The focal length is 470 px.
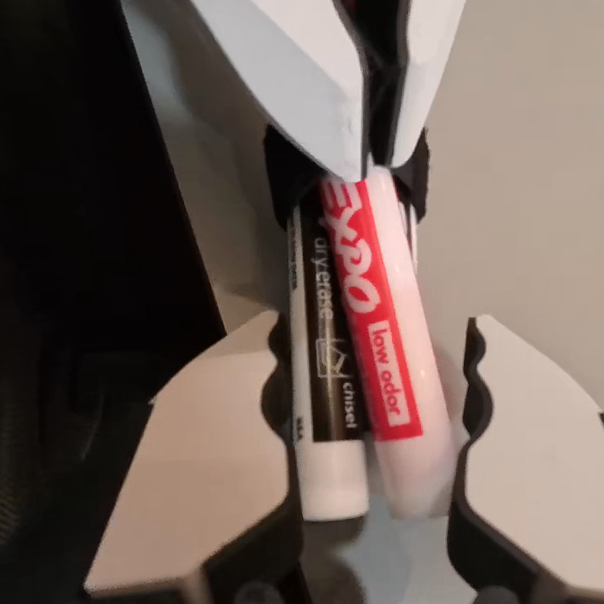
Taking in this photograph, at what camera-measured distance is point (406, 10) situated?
0.263 feet

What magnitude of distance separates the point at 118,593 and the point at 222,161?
12.8 cm

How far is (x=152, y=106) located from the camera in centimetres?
16.4

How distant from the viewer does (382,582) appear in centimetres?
13.7

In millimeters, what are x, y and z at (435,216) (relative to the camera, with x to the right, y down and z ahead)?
(49, -30, 168)

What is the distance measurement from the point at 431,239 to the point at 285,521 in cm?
12.1

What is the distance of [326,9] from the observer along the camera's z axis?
0.250ft

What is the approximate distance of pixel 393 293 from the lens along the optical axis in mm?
98

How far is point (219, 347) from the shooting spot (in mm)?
114

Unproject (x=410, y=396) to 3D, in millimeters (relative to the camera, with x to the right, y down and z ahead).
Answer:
(23, 20, 93)

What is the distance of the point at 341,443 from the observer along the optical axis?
0.101m

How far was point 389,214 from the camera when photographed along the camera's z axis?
0.333 feet

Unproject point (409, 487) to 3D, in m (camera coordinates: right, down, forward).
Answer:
(0.022, 0.038, 0.090)

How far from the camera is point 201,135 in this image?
16.2 centimetres
